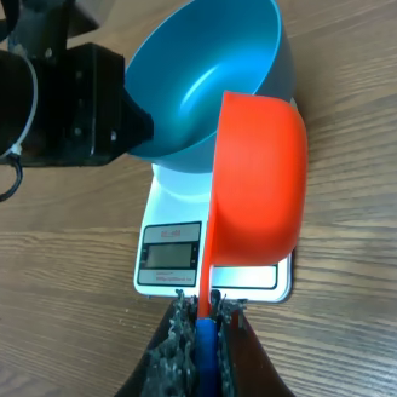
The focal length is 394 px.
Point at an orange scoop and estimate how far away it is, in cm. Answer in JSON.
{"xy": [256, 179], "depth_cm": 11.4}
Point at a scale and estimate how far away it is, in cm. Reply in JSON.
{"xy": [250, 278], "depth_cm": 29.8}
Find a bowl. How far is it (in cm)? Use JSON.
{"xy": [208, 71], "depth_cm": 37.8}
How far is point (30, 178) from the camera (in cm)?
60.1
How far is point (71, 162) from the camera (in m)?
0.231
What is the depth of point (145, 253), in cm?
36.6
